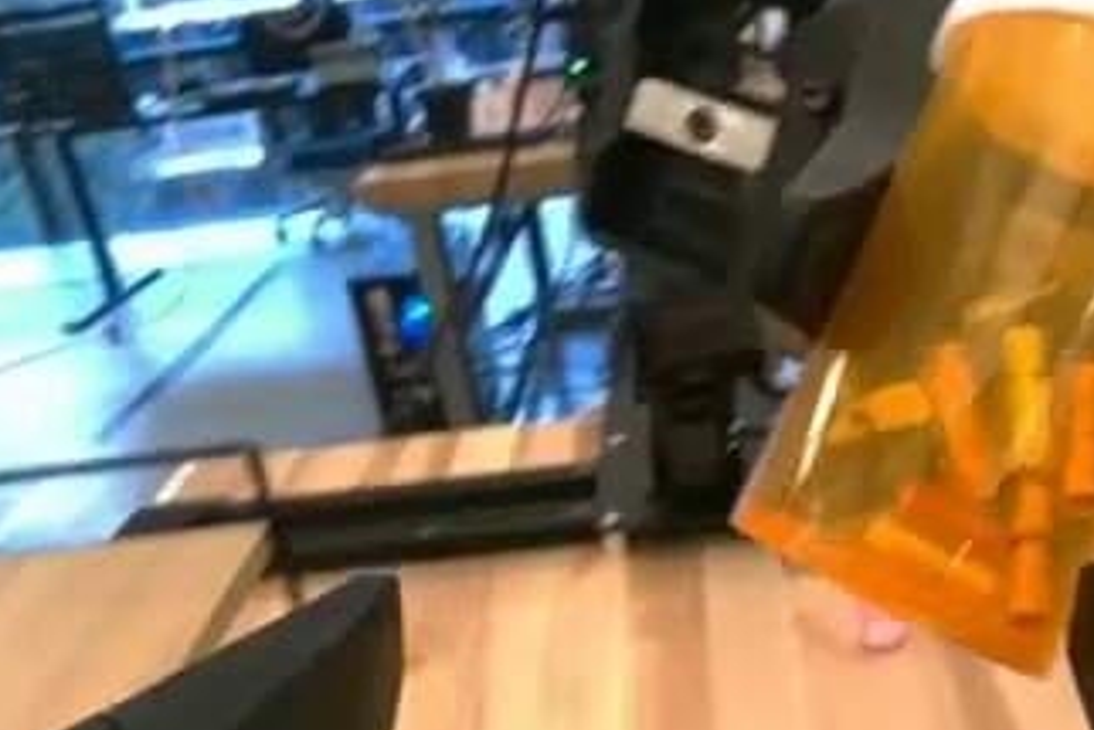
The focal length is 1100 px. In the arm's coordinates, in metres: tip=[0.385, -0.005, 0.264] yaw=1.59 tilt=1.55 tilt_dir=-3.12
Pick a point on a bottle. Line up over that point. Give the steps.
Bottle: pixel (1044, 354)
Going straight down, the gripper lands: below the picture
Offset right in the picture: about 0.033 m
Offset up in the picture: about 0.007 m
Picture right, in the arm's axes = (cos(yaw), sin(yaw)) = (cos(1.59), sin(1.59)) = (-0.019, 1.000)
Picture up, in the arm's axes = (-sin(yaw), cos(yaw)) = (-1.000, -0.019)
Move = offset right * picture right + offset up * picture up = 0.033 * (-0.019, 1.000) + 0.007 * (-1.000, -0.019) = (-0.008, 0.033) m
Target = tip + move = (0.385, -0.005) + (-0.008, 0.033) = (0.377, 0.028) m
Distance to move = sqrt((-0.008)^2 + 0.033^2) = 0.034 m
Lined up before the move (within 0.02 m)? 0.034 >= 0.02, so no
